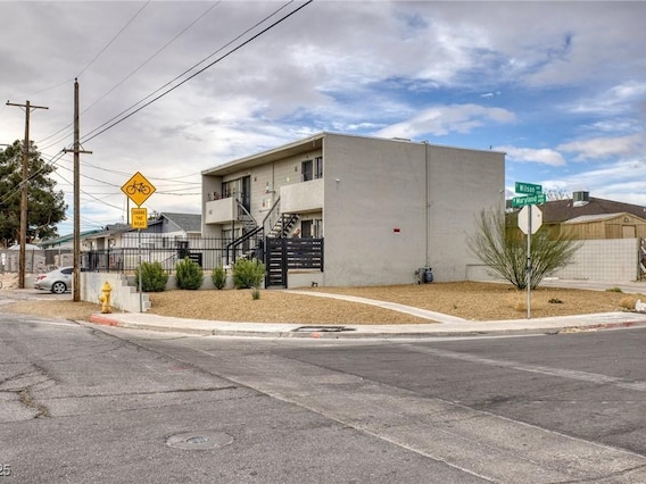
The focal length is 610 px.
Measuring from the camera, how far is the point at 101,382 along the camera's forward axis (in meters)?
8.76

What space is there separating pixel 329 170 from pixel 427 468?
22796mm

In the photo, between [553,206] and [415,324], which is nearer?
[415,324]

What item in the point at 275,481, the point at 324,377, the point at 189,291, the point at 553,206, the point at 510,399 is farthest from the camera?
the point at 553,206

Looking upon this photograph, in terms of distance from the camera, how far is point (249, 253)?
3051cm

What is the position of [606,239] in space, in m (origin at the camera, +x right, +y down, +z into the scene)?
(15.06, -0.15, 32.94)

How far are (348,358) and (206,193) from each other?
3112cm

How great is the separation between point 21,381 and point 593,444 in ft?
24.7

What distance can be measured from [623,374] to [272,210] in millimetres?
25362

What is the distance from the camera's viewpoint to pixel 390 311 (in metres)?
18.0

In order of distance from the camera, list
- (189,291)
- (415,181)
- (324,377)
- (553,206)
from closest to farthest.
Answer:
(324,377) → (189,291) → (415,181) → (553,206)

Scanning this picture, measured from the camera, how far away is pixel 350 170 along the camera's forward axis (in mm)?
28079

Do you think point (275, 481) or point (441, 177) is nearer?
point (275, 481)

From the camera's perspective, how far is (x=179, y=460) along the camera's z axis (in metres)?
5.28

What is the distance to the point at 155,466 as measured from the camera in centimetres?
512

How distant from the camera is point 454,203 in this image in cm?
3153

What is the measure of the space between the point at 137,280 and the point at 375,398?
16.1m

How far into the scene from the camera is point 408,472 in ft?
16.7

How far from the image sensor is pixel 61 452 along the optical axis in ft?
17.9

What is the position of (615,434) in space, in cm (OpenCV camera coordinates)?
(298, 196, 632)

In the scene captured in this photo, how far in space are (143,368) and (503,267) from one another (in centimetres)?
1851

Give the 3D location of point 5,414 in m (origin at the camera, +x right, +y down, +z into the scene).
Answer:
(-3.59, 1.95, 6.87)

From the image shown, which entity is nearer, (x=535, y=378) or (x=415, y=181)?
(x=535, y=378)
